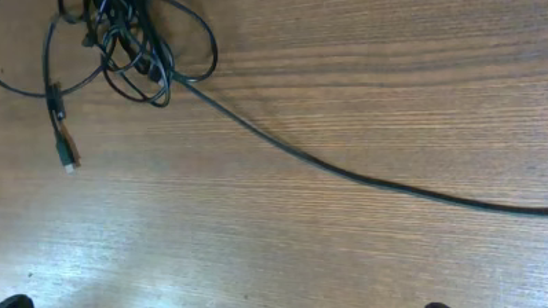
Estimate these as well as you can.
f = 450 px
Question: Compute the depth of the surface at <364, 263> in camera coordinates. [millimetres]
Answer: Around 332 mm.

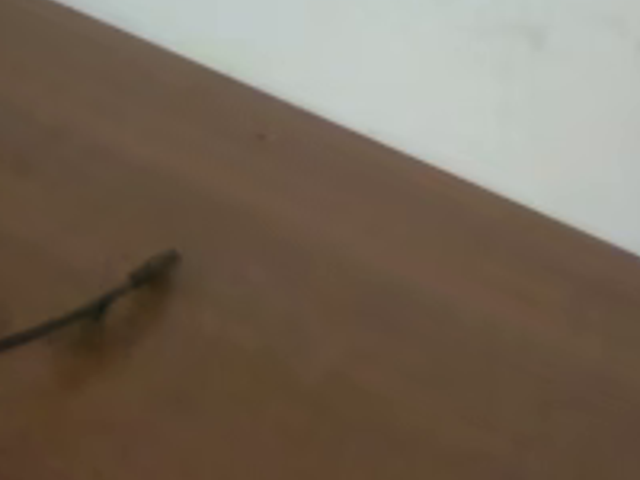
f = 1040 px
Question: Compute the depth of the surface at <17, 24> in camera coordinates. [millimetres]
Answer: Around 643 mm.

